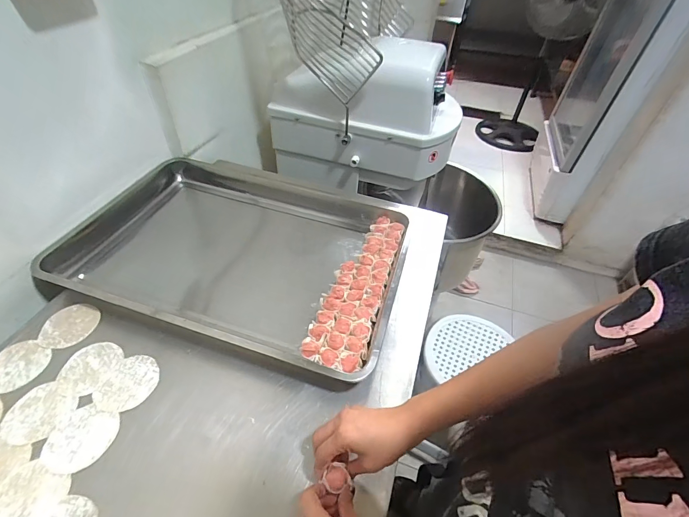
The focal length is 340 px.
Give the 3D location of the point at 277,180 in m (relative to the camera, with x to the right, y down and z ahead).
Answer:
(-0.151, -0.175, 0.777)

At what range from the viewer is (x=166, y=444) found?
1.425 feet

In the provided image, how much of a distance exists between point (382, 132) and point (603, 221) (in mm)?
1208

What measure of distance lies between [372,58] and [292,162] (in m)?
0.379

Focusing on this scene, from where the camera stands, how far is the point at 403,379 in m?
0.509

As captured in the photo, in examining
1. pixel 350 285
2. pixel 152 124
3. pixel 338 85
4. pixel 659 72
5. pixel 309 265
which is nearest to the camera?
pixel 350 285

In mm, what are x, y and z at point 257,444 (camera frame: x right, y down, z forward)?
(-112, 241, 447)

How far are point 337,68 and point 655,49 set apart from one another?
111.9 cm

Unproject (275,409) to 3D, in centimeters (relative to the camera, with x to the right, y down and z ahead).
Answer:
(-9.5, 21.0, 47.9)

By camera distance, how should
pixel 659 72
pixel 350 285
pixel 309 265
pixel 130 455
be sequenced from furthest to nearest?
pixel 659 72 → pixel 309 265 → pixel 350 285 → pixel 130 455

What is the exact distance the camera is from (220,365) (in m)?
0.512

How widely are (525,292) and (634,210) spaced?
533 mm

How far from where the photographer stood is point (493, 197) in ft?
3.593

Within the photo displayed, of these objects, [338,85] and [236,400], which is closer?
[236,400]

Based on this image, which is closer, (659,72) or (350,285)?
(350,285)

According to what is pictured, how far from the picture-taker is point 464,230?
1.142 m

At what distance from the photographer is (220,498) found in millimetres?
397

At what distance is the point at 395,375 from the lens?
51.5cm

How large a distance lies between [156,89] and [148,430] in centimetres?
62.6

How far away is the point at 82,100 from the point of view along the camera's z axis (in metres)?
0.651

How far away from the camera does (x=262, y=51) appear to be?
104.9cm

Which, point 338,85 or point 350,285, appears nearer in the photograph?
point 350,285

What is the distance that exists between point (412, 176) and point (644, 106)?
995 mm
